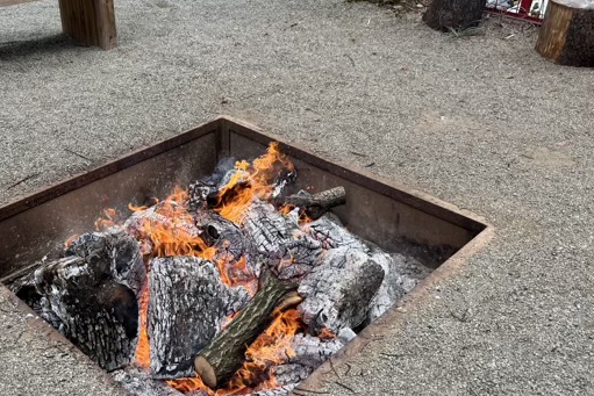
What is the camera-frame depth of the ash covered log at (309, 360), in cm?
247.2
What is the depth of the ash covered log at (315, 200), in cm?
331.4
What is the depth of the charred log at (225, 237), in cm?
315.0
